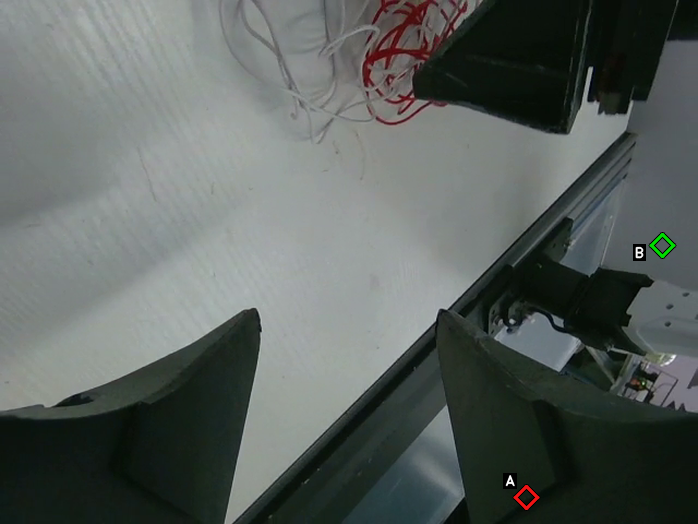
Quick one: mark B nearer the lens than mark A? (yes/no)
no

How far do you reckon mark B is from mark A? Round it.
84 cm

